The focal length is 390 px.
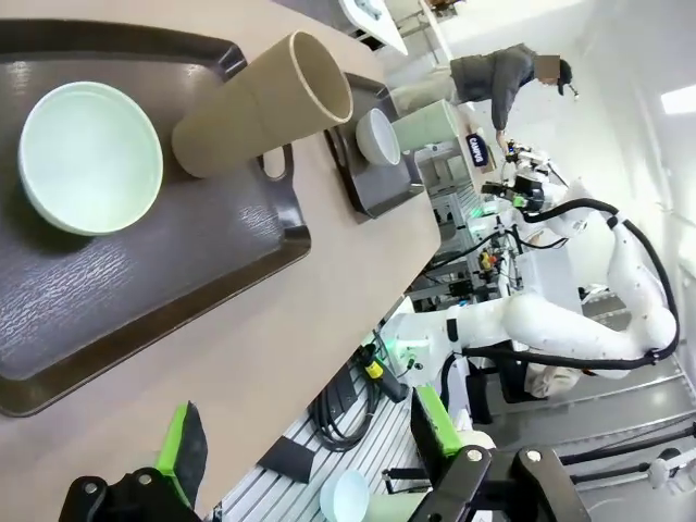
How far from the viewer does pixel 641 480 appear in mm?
1910

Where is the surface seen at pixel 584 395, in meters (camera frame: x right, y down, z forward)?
(2.460, 1.271, 3.295)

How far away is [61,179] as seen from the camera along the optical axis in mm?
237

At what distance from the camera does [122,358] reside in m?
0.24

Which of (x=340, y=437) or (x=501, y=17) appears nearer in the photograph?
(x=340, y=437)

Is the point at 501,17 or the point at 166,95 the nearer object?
the point at 166,95

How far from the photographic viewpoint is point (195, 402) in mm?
316

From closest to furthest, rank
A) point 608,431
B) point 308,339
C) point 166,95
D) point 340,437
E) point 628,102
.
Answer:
point 166,95 → point 308,339 → point 340,437 → point 608,431 → point 628,102

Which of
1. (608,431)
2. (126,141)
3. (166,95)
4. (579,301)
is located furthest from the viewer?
(608,431)

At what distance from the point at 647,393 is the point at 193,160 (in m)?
4.16

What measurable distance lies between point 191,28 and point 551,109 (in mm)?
4946

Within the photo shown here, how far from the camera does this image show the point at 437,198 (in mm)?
2393

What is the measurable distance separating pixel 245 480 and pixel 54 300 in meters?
0.39

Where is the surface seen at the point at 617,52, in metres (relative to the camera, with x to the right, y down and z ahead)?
(2.797, -2.174, 2.834)

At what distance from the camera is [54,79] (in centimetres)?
24.3

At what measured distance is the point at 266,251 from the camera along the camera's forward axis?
0.44 meters

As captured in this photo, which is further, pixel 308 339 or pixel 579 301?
pixel 579 301

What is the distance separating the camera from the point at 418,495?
624mm

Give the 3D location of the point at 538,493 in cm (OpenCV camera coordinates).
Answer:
(5.1, 5.7, 8.0)

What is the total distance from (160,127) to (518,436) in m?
3.94

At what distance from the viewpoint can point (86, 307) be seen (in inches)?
9.82

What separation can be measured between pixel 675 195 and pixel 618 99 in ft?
4.22

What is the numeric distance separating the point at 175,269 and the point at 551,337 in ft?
2.63
